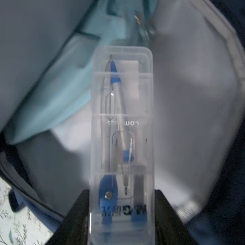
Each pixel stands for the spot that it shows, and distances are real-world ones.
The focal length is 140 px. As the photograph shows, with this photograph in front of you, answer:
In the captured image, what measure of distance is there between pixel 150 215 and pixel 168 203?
0.012 meters

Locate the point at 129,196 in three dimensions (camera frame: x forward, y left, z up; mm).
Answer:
(85, -4, -42)

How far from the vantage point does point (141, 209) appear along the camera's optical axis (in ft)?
0.269

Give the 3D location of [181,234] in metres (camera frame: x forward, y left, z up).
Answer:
(0.062, -0.026, -0.047)

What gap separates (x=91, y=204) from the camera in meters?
0.083

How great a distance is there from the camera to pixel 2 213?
0.316 metres

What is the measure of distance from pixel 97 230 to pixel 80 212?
1.6cm

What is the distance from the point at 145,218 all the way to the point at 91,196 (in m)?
0.034

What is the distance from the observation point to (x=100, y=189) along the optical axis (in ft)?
0.281

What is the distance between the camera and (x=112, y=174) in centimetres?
8.7

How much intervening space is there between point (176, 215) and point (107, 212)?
0.039m

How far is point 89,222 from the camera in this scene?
0.225ft

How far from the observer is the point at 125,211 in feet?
0.272

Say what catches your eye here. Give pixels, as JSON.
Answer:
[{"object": "light-blue pouch", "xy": [52, 101]}, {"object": "clear plastic compass case", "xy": [122, 127]}]

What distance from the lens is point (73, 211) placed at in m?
0.072
